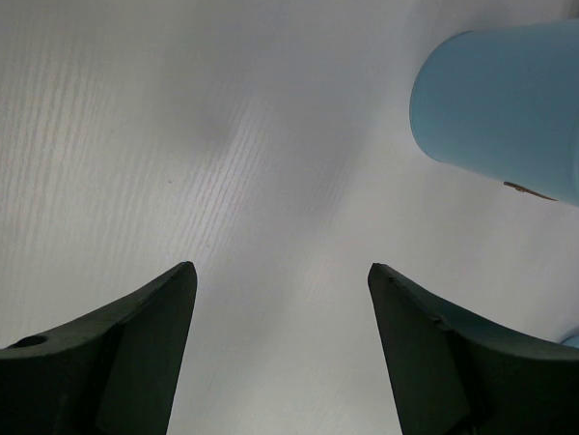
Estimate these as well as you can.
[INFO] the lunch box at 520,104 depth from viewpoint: 21.0 cm
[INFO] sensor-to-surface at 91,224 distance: 25.0 cm
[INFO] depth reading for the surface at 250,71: 25.0 cm
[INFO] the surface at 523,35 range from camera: 22.4 cm
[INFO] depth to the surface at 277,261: 30.8 cm
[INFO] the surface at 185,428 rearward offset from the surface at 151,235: 7.4 cm
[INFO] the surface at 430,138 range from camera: 29.1 cm
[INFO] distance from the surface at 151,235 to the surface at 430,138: 22.2 cm
